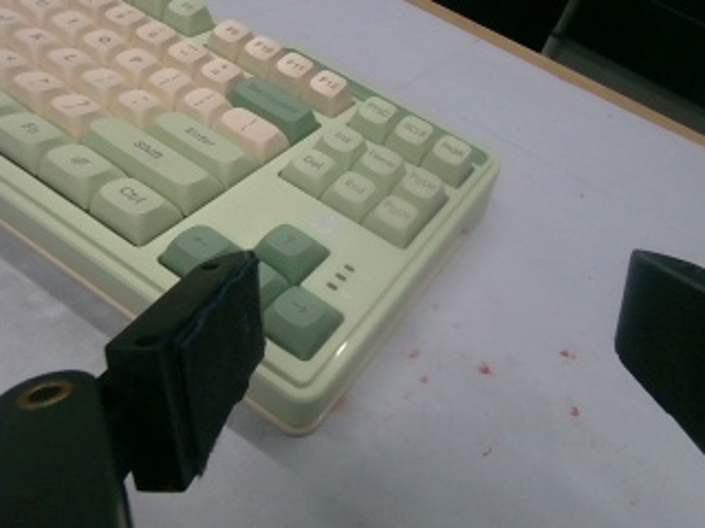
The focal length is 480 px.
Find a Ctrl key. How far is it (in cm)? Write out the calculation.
Location: (133, 210)
Edge pixels: (101, 187), (162, 231)
Span in pixels = sqrt((162 - 101)^2 + (231 - 187)^2) = 75 px
True span: about 2.3 cm
Distance = focal length * true span / span in pixels = 480 * 2.3 / 75 = 14.7 cm
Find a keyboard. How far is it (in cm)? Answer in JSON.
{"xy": [161, 141], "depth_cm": 17.7}
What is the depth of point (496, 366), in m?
0.182
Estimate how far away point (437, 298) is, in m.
0.197
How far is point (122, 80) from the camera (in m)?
0.188
